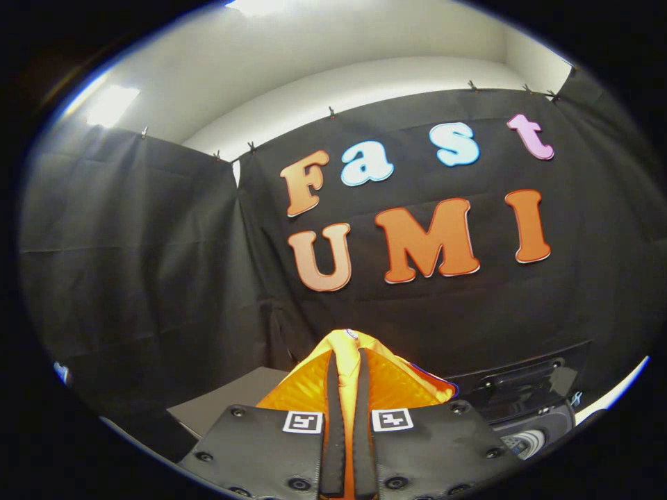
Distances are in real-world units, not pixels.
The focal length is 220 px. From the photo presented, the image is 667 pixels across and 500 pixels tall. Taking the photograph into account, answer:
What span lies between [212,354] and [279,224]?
0.792 meters

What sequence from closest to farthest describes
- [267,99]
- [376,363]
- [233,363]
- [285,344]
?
1. [376,363]
2. [233,363]
3. [285,344]
4. [267,99]

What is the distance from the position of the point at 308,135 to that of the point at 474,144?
844mm

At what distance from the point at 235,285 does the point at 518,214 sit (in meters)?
1.287

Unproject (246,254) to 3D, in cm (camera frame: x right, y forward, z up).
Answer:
(-44.7, 109.7, -2.5)

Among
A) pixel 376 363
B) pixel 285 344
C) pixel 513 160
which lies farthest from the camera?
pixel 285 344

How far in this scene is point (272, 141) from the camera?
117.4 cm

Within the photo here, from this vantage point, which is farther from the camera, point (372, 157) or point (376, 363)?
point (372, 157)

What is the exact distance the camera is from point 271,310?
3.530ft

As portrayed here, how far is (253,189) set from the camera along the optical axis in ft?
3.856

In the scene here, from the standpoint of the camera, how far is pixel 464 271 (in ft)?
2.400

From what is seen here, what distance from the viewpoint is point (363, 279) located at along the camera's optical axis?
0.913m

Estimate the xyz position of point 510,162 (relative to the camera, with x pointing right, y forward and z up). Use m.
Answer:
(0.723, 0.633, 0.430)

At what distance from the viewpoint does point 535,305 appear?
575 millimetres

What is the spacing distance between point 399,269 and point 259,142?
122.3 centimetres

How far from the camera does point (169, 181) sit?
0.779m

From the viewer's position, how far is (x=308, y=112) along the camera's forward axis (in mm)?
1399

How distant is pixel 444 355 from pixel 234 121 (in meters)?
2.699

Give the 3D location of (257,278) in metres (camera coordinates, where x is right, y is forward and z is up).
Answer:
(-0.393, 1.099, -0.168)

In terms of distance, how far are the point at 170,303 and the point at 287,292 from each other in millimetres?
596

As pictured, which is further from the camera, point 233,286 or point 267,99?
point 267,99

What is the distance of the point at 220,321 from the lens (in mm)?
869

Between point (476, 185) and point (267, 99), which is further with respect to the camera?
point (267, 99)
